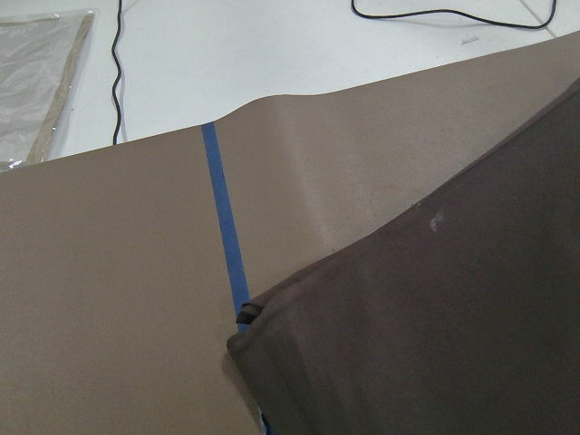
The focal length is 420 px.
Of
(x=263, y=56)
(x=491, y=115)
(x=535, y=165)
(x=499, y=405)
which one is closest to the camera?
(x=499, y=405)

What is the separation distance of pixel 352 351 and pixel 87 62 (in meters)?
0.517

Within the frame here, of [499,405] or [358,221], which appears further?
[358,221]

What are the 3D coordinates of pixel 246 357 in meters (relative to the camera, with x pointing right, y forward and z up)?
(-0.024, 0.232, -0.076)

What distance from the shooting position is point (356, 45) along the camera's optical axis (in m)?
0.520

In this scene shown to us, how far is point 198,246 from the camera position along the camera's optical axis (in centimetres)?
27.5

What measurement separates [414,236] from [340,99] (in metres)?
0.130

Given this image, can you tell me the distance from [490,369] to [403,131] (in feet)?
0.554

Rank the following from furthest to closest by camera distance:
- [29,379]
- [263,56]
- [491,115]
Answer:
[263,56] > [491,115] > [29,379]

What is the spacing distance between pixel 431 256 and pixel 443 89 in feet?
0.475

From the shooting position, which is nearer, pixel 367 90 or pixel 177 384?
pixel 177 384

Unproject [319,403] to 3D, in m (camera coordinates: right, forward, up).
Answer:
(0.015, 0.216, -0.094)

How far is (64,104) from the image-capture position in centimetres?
50.8

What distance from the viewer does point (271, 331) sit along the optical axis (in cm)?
23.4

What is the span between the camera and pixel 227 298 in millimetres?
255

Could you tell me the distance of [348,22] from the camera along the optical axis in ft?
1.787

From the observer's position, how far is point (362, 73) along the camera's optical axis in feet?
1.620

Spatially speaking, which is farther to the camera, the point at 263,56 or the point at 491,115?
the point at 263,56

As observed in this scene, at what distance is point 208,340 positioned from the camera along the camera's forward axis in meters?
0.243

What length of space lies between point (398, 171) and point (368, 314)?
0.106 m

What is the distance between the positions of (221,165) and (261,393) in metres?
0.160

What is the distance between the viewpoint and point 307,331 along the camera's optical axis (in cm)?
23.2

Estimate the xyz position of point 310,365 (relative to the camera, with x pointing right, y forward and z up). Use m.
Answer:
(0.011, 0.223, -0.077)
